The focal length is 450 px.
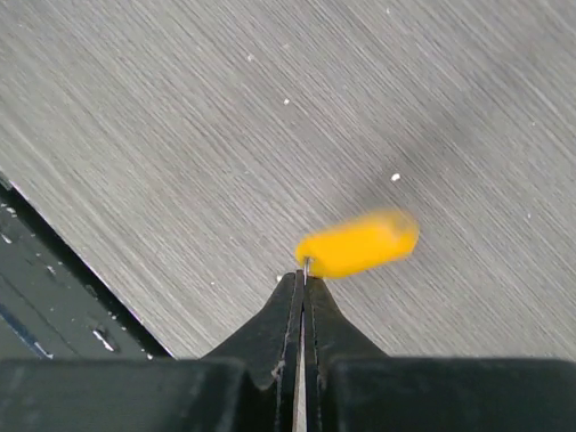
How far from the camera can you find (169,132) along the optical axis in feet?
0.942

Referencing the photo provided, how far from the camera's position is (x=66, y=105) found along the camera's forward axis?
0.974 feet

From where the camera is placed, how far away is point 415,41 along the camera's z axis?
257mm

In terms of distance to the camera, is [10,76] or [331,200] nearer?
[331,200]

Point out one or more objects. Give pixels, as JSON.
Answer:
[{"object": "yellow-tagged key", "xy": [357, 243]}]

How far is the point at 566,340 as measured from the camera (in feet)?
0.848

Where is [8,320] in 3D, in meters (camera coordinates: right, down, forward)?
(-0.194, 0.073, 0.316)

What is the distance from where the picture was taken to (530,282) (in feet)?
0.850

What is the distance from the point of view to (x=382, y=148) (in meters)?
0.266

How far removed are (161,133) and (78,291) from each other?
0.123 meters

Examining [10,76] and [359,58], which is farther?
[10,76]

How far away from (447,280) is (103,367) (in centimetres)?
26.0

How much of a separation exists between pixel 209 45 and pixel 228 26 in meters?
0.016

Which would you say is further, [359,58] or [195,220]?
[195,220]

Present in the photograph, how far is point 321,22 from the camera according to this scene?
26.5 centimetres

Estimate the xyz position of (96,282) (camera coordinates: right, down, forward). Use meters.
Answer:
(-0.131, 0.045, 0.309)

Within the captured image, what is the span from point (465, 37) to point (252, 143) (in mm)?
138

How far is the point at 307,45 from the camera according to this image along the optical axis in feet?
0.879
